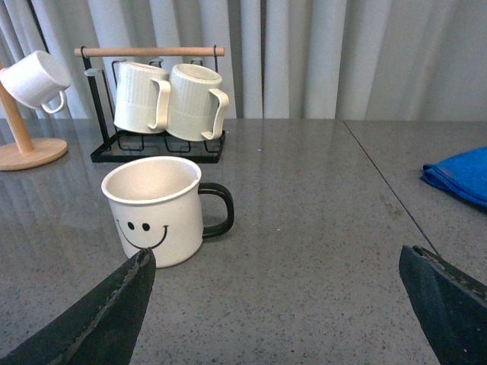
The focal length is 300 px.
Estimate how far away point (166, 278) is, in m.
0.297
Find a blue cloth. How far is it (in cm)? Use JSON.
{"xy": [460, 174], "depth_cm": 42.5}
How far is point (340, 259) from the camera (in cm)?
31.5
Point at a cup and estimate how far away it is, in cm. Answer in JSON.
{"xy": [161, 201], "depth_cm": 26.6}
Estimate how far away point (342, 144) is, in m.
0.588
